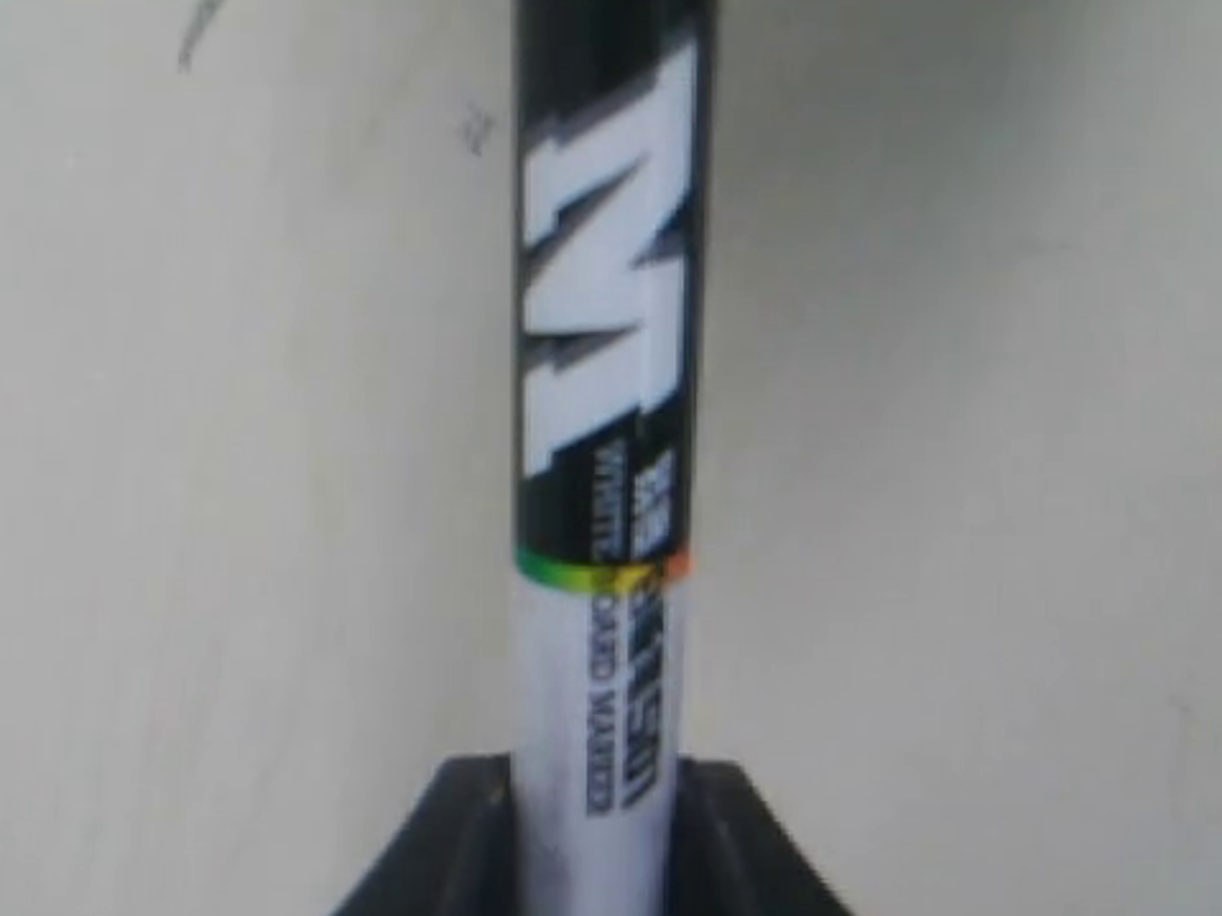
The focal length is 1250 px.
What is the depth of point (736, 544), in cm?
15.2
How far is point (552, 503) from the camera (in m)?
0.09
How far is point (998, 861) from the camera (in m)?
0.16
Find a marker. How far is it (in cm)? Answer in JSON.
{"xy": [613, 42], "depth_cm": 8.2}
